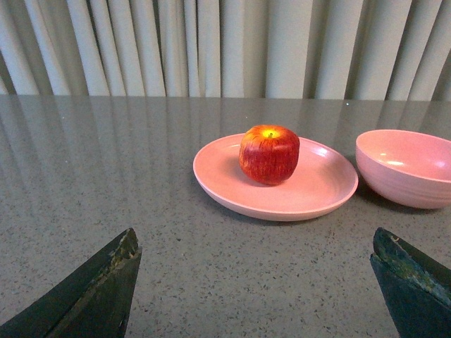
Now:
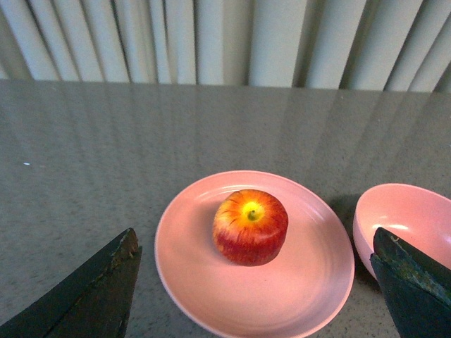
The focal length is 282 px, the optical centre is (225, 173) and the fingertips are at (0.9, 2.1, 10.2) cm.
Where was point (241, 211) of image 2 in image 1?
[262, 133]
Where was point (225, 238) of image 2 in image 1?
[249, 150]
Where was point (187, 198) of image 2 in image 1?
[216, 148]
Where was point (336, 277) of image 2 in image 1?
[343, 192]
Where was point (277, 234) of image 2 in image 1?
[291, 147]
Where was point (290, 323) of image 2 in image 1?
[307, 216]
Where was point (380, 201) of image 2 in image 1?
[379, 142]
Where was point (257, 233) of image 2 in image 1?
[275, 143]
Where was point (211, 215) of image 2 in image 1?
[236, 161]
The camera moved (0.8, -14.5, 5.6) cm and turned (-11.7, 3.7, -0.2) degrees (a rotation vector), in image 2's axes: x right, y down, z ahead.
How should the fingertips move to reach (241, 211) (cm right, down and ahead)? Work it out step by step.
Same point in image 1: (262, 133)
Lens distortion: small
With the camera's turn undone = (262, 133) rotated by (11.7, -3.7, 0.2) degrees = (245, 72)
Parallax in y = 72 − 211 = -139 px
Pixels from centre = 72 − 173 = -101 px
Depth = (focal length × move down − pixels from centre × move ahead) ÷ parallax = (282 × (-14.5) − (-101) × 5.6) ÷ (-139) = (-4089 − (-565.6)) ÷ (-139) = -3523.4 ÷ (-139) = 25.3 cm
Right of the camera = (x − centre x) × depth ÷ focal length = (241 − 225) × 25.3 ÷ 282 = 1.4 cm
Down from the camera = (y − centre y) × depth ÷ focal length = (211 − 173) × 25.3 ÷ 282 = 3.4 cm
Offset = (right, down, depth) − fingertips = (1.4, 3.4, 25.3) − (0.9, 2.1, 10.2) = (0.5, 1.3, 15.1) cm
Between the fingers? no
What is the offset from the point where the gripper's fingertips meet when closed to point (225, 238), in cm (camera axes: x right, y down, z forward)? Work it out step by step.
Same point in image 1: (249, 150)
Lens distortion: small
With the camera's turn undone = (249, 150) rotated by (11.7, -3.7, 0.2) degrees = (231, 90)
Parallax in y = 90 − 238 = -148 px
Pixels from centre = 90 − 173 = -83 px
Depth = (focal length × move down − pixels from centre × move ahead) ÷ parallax = (282 × (-14.5) − (-83) × 5.6) ÷ (-148) = (-4089 − (-464.8)) ÷ (-148) = -3624.2 ÷ (-148) = 24.5 cm
Right of the camera = (x − centre x) × depth ÷ focal length = (225 − 225) × 24.5 ÷ 282 = 0.0 cm
Down from the camera = (y − centre y) × depth ÷ focal length = (238 − 173) × 24.5 ÷ 282 = 5.6 cm
Offset = (right, down, depth) − fingertips = (0.0, 5.6, 24.5) − (0.9, 2.1, 10.2) = (-0.9, 3.5, 14.3) cm
Between the fingers? no
